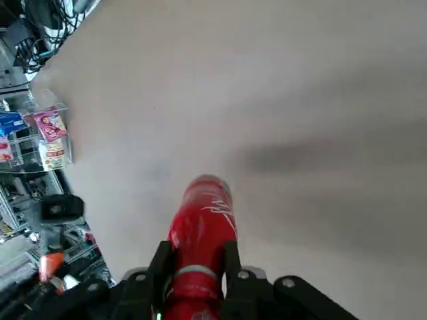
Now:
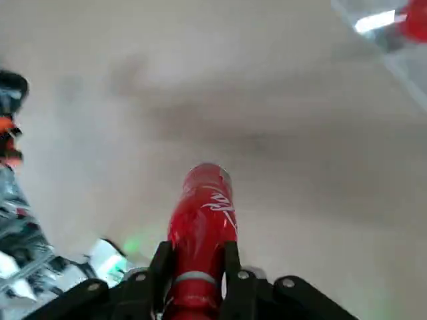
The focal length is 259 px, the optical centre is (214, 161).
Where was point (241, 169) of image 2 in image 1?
[334, 218]
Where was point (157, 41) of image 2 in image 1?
[221, 71]
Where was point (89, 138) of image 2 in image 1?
[150, 178]
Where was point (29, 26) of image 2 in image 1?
[94, 73]
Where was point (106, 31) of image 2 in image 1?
[165, 68]
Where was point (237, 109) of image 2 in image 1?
[327, 144]
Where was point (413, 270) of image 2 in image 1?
out of view
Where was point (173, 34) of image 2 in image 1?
[239, 62]
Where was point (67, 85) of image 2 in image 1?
[127, 126]
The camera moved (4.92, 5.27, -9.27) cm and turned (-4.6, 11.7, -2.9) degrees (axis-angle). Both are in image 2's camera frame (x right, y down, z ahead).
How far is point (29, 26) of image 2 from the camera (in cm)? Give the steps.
In image 1: (94, 73)
Lens distortion: small
Without the rotation = (94, 73) rotated by (4.6, -11.7, 2.9) degrees = (22, 27)
Shift in x = 22 - 29 = -7 px, too small to triangulate
Depth by eye ≈ 78.3 cm
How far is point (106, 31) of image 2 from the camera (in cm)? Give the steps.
In image 1: (165, 68)
Lens distortion: small
Without the rotation = (165, 68) rotated by (4.6, -11.7, 2.9) degrees = (110, 33)
Shift in x = 110 - 106 = 4 px, too small to triangulate
Depth by eye ≈ 63.2 cm
